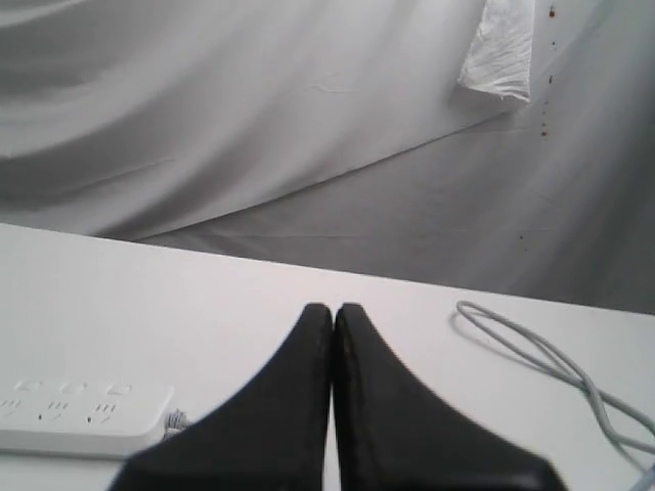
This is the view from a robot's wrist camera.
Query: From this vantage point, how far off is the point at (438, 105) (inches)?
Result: 46.5
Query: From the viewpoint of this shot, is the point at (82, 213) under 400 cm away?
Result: Yep.
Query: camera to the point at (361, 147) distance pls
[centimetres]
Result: 124.0
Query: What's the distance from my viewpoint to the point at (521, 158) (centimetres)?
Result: 118.6
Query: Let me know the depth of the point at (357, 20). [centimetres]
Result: 115.5
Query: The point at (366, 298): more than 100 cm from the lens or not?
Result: Nope.
